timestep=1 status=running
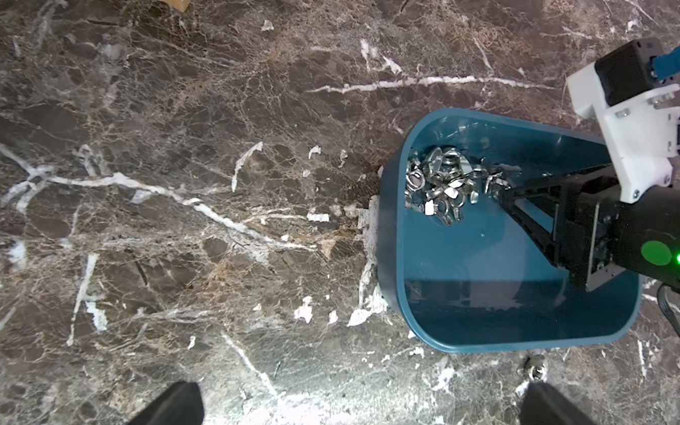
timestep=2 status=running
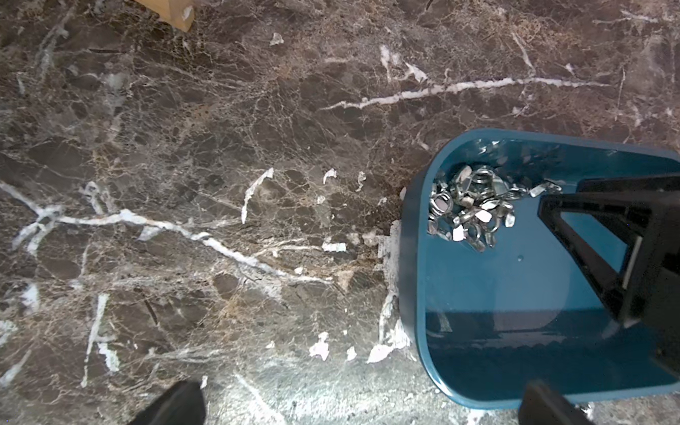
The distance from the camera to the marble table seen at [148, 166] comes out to 9.3 inches.
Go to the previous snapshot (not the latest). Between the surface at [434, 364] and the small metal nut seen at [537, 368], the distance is 4.5 inches.
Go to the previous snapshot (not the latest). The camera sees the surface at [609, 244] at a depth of 8.5 inches.
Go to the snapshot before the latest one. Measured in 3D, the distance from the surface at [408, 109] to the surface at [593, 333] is 9.4 inches.
